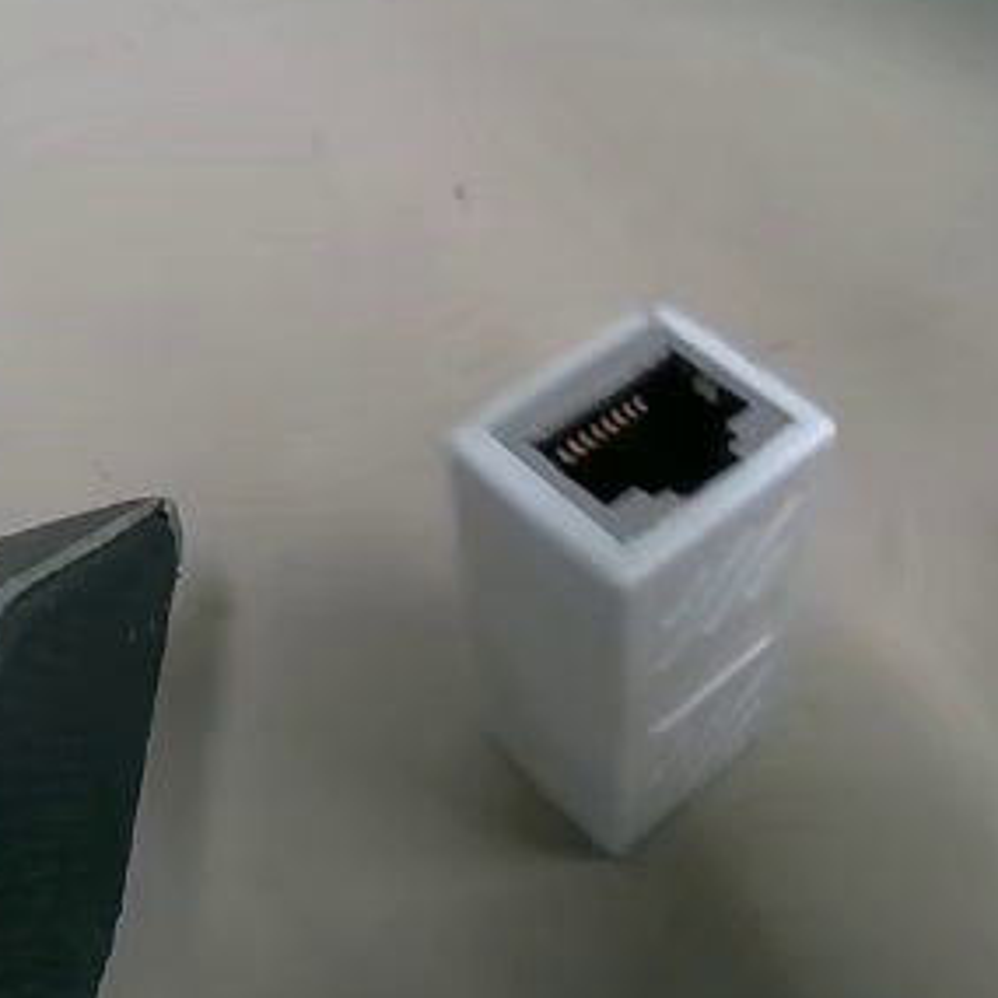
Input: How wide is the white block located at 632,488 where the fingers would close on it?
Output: 3.0 cm
